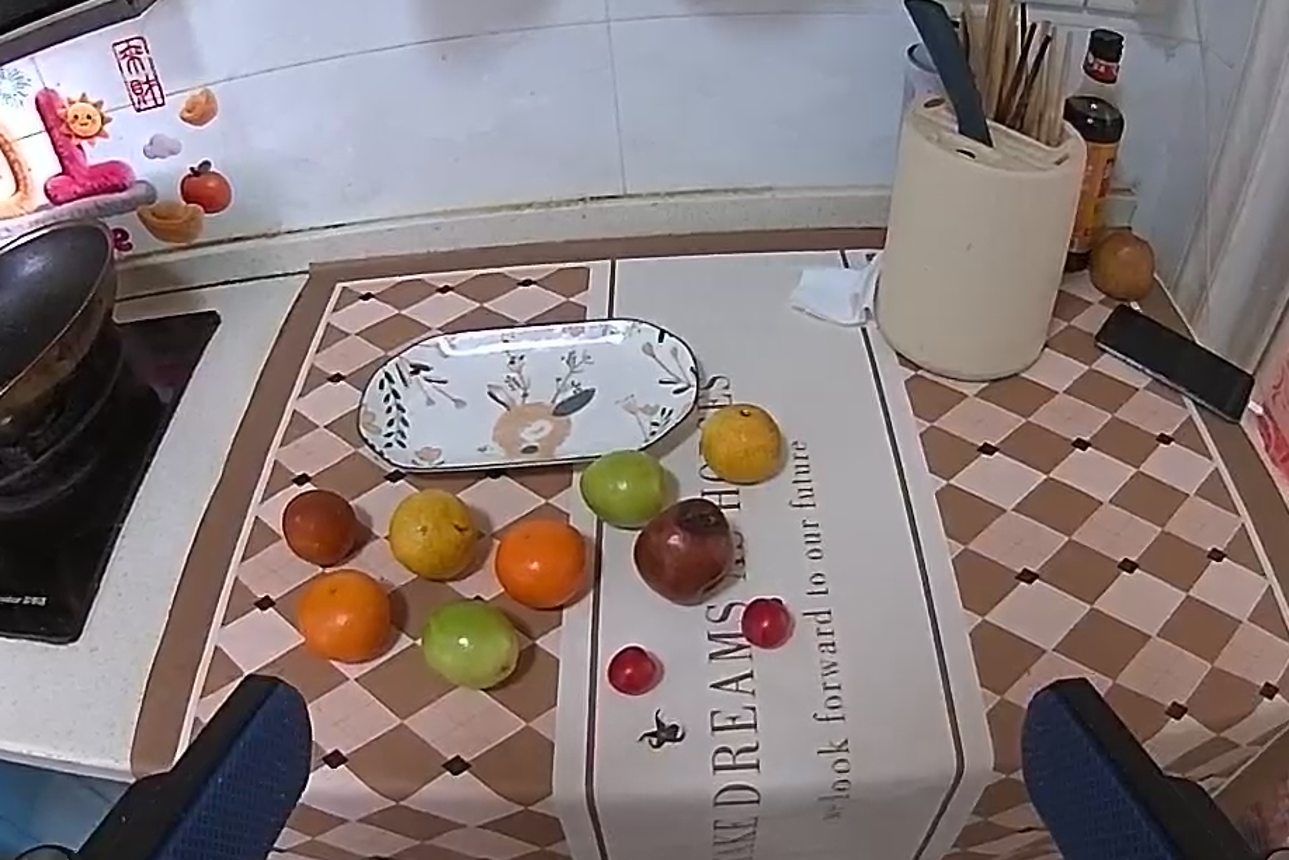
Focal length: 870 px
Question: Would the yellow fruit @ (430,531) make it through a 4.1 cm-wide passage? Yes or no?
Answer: No

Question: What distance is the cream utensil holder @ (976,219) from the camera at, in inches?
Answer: Relative to the camera, the cream utensil holder @ (976,219) sits at a depth of 23.4 in.

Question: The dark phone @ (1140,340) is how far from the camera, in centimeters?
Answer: Measured from the camera, the dark phone @ (1140,340) is 71.2 cm away.

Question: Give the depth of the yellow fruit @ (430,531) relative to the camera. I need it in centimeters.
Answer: Relative to the camera, the yellow fruit @ (430,531) sits at a depth of 56.7 cm.

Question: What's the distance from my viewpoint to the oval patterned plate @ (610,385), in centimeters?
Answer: The depth of the oval patterned plate @ (610,385) is 71.1 cm.

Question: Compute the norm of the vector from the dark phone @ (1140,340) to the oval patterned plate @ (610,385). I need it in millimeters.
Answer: Measured point to point, the dark phone @ (1140,340) and the oval patterned plate @ (610,385) are 488 mm apart.

